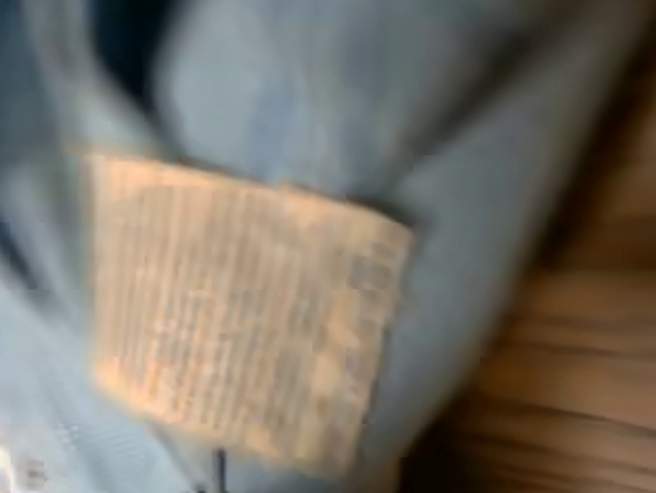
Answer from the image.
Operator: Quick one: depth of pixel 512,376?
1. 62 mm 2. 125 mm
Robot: 2
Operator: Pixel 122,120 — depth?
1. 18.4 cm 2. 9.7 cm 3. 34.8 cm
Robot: 2
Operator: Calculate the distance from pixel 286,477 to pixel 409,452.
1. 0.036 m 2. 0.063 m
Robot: 2
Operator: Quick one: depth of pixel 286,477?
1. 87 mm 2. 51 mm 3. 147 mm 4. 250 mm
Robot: 1
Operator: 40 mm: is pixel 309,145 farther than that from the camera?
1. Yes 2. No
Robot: 1
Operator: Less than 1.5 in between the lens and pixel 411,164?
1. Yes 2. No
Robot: 2
